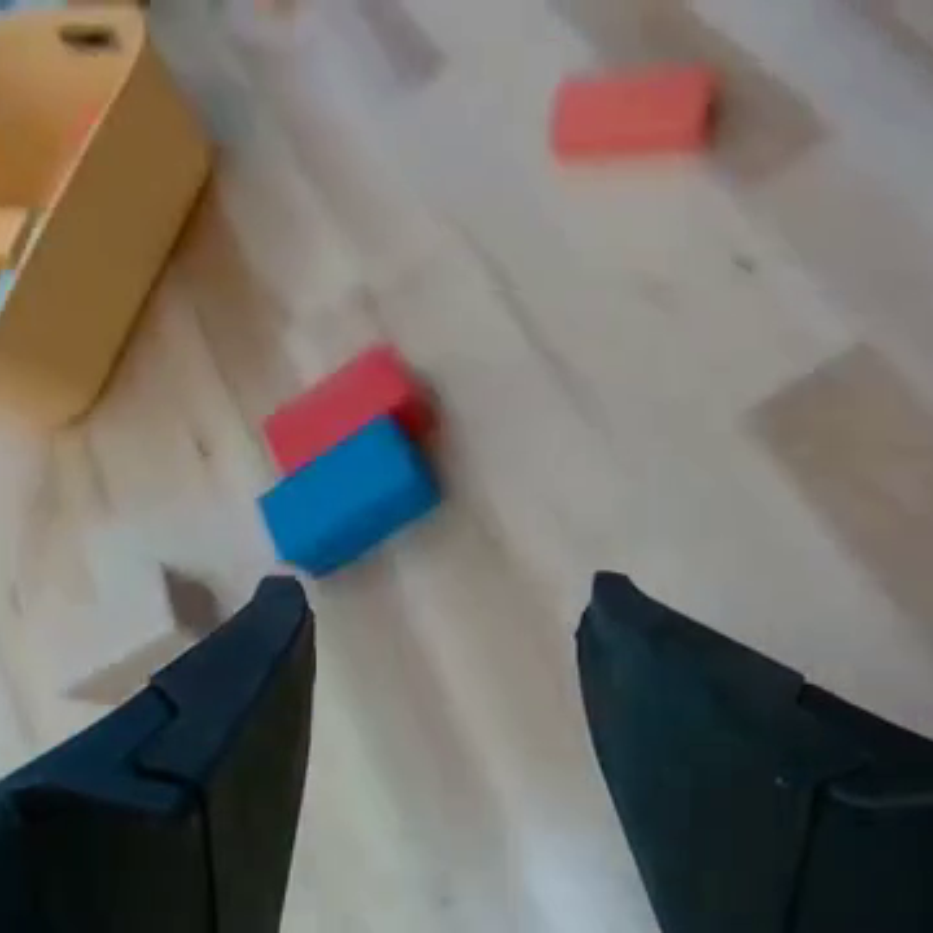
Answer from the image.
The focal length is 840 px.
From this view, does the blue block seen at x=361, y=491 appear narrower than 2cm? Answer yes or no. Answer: No.
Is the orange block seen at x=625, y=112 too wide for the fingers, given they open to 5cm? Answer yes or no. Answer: No.
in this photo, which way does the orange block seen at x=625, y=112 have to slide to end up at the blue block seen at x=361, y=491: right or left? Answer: Left.
